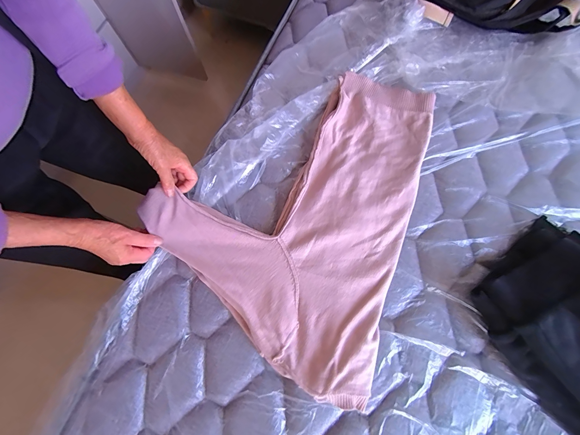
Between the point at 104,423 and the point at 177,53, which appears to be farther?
the point at 177,53

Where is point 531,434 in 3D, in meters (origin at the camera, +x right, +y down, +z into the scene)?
(0.355, 0.319, 0.393)

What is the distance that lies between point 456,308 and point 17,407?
1.392 meters

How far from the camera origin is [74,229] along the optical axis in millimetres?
361

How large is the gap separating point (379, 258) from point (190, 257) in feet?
1.050

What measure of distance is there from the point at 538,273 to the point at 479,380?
190 millimetres

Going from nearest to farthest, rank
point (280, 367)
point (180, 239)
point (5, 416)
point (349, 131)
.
point (280, 367)
point (180, 239)
point (349, 131)
point (5, 416)

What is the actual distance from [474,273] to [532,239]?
0.119 metres

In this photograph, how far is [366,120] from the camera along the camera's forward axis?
54.0 cm

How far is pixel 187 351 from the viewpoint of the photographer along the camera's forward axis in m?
0.433

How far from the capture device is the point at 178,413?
407 millimetres

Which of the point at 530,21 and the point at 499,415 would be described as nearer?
the point at 499,415

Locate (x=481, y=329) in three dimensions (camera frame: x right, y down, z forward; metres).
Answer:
(0.309, 0.180, 0.431)

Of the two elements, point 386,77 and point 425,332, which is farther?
point 386,77

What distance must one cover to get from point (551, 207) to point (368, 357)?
0.436 meters

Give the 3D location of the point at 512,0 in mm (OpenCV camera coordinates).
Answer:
(469, -456, 562)

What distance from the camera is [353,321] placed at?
0.419 metres

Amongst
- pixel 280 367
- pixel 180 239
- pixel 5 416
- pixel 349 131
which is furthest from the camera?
pixel 5 416

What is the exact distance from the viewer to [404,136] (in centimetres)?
53.9

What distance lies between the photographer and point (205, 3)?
3.962 ft

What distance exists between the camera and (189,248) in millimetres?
458

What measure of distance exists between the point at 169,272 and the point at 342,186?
1.155 feet

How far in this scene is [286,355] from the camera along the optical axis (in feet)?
1.314
